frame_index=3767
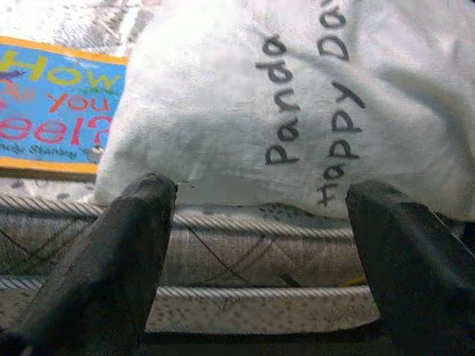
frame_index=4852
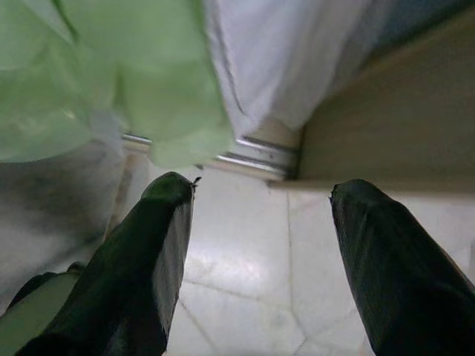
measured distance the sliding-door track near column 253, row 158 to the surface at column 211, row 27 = 451 mm
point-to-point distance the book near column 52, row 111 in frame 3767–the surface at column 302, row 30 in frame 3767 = 226 mm
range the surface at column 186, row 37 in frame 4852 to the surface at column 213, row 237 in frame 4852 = 534 mm
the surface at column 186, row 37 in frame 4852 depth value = 173 mm
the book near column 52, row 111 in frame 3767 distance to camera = 274 mm
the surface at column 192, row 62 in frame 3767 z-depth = 201 mm
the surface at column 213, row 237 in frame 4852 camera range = 663 mm
